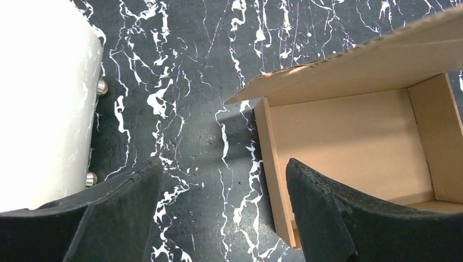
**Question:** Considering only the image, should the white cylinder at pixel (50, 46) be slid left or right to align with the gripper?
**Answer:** right

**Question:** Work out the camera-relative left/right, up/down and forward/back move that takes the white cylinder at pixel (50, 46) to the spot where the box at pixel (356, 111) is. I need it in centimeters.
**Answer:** 32.8 centimeters to the right / 3.0 centimeters down / 19.5 centimeters forward

